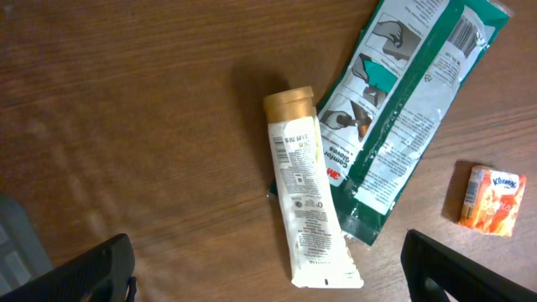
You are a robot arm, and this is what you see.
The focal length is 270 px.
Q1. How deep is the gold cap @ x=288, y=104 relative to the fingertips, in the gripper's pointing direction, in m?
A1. 0.163 meters

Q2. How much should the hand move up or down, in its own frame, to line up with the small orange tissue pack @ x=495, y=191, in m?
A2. down 0.106 meters

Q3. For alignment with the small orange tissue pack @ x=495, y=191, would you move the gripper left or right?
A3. right

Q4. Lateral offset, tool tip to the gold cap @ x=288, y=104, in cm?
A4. right 1.7 centimeters

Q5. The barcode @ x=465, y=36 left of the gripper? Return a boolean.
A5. false

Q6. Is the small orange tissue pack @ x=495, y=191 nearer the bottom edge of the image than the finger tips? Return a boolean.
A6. false

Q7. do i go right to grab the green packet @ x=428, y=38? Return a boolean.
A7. true

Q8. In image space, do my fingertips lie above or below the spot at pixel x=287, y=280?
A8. above

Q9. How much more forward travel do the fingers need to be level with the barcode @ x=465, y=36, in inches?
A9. 9.8 inches

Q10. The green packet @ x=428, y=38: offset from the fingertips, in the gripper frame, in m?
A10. right 0.170 meters, up 0.054 meters, forward 0.242 meters

